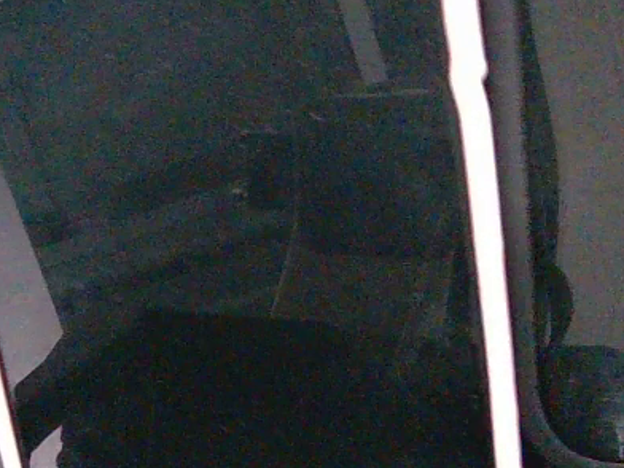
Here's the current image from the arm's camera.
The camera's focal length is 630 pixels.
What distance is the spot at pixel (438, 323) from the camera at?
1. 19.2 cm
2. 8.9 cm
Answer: 2. 8.9 cm
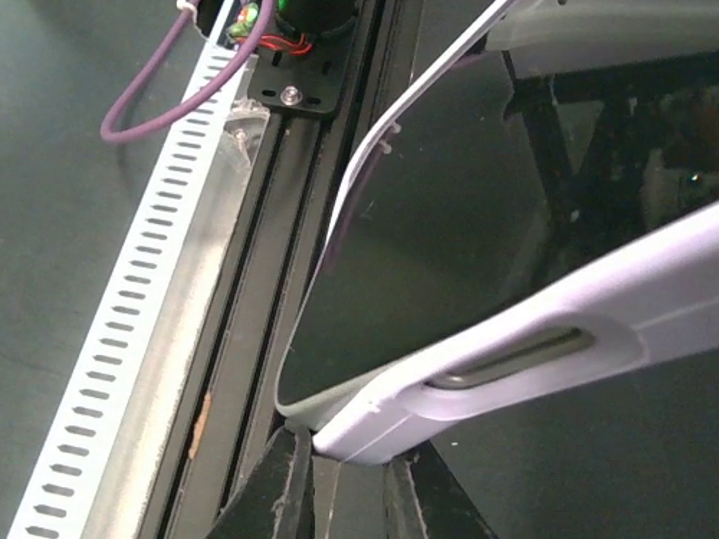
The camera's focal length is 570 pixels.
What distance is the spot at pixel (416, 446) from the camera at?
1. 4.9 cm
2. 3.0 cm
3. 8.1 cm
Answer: 3. 8.1 cm
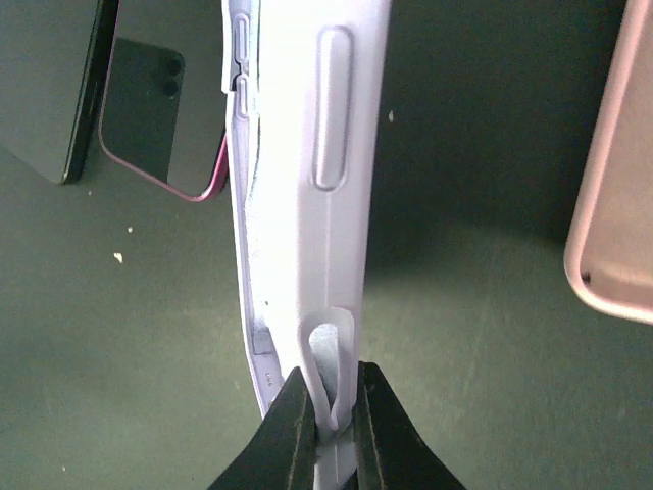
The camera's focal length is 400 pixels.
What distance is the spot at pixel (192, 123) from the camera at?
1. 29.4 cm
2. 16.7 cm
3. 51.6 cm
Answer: 2. 16.7 cm
